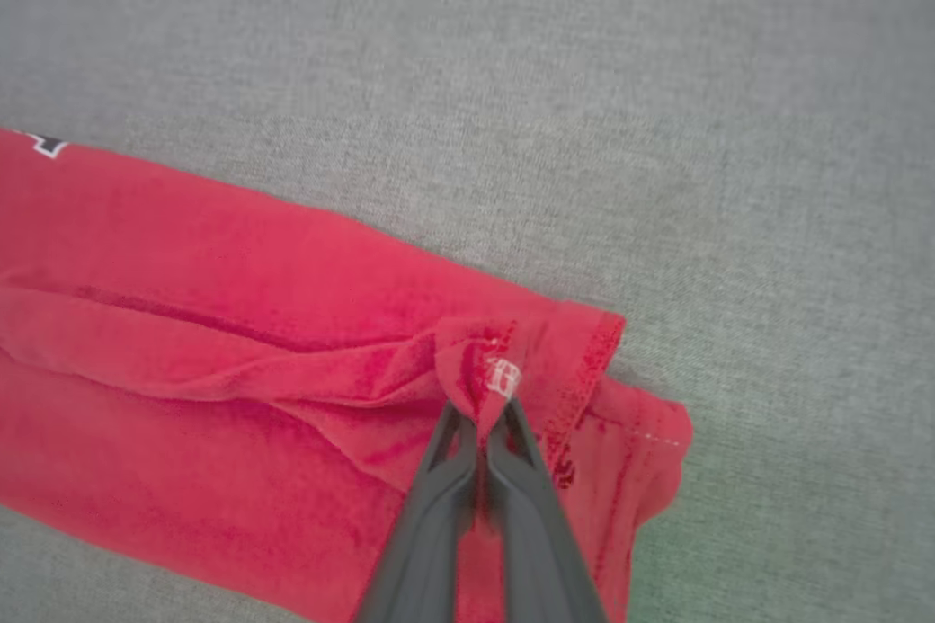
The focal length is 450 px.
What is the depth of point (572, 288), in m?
0.145
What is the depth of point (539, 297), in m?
0.138
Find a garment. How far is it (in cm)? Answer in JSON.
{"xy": [188, 353], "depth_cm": 13.8}
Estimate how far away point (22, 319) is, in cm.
14.7
